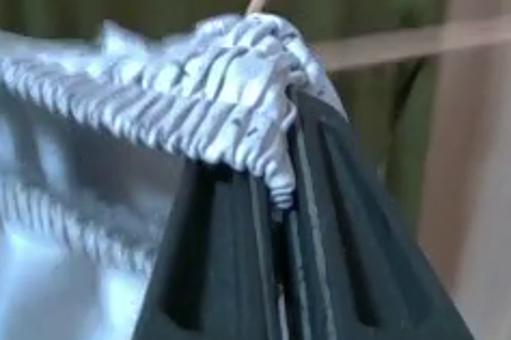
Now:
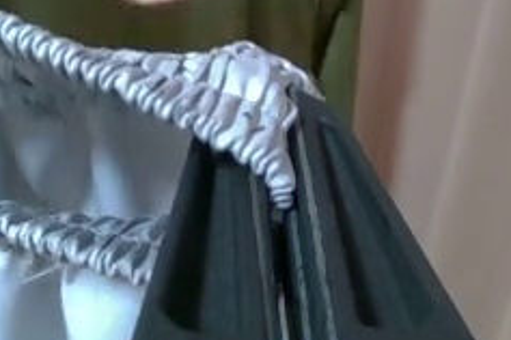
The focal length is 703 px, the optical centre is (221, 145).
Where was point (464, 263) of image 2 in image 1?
out of view
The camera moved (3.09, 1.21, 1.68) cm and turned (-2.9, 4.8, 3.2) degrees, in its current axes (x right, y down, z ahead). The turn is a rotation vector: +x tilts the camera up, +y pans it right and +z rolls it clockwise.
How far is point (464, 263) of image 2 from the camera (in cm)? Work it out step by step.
In image 1: out of view, so can't triangulate
Depth ≈ 75.5 cm
